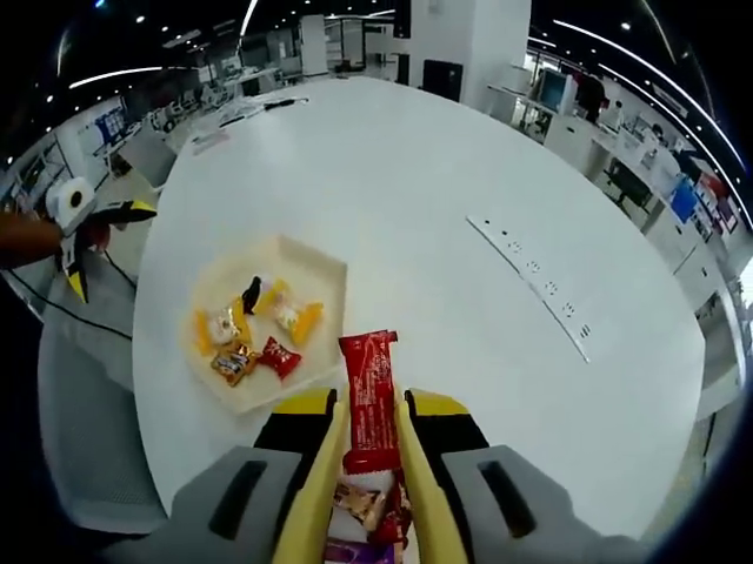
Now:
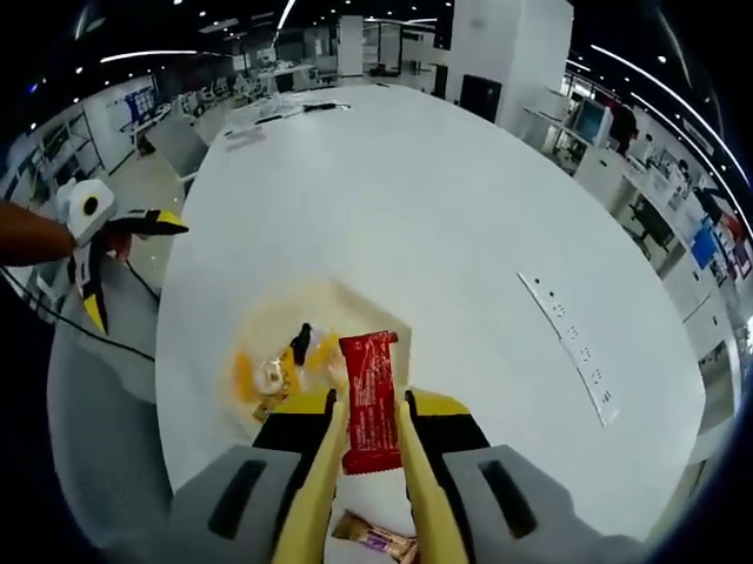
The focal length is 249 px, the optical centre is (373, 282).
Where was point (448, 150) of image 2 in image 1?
[401, 125]
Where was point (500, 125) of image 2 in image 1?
[466, 104]
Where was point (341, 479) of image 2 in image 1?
hidden
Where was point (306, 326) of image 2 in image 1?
[259, 279]
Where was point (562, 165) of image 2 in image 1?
[534, 137]
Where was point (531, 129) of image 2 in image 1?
[497, 106]
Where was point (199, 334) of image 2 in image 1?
[171, 306]
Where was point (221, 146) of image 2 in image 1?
[189, 151]
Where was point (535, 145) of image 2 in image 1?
[504, 120]
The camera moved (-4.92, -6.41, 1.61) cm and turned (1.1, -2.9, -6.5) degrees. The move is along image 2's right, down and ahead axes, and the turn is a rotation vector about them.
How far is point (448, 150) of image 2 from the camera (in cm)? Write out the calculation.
Same point in image 1: (401, 125)
Lens distortion: too large to triangulate
Estimated depth ≈ 60.9 cm
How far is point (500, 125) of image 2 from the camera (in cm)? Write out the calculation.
Same point in image 1: (466, 104)
Lens distortion: too large to triangulate
Estimated depth ≈ 199.3 cm
